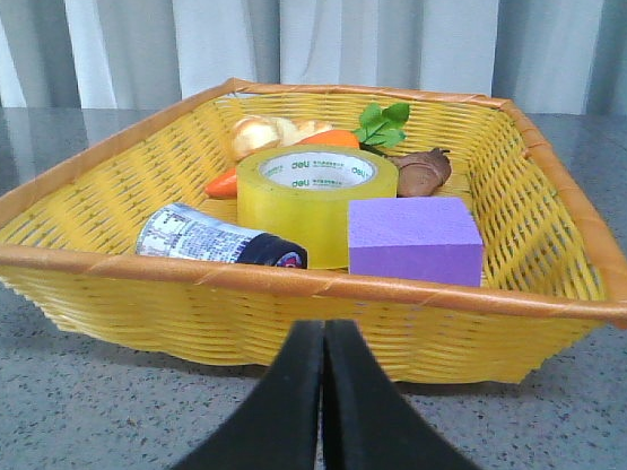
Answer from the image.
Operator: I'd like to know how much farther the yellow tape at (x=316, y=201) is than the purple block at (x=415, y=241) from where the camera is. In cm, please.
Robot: 7.1 cm
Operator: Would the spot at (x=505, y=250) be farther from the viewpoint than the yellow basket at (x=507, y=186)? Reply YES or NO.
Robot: NO
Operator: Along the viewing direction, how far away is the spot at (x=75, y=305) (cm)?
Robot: 25.2 cm
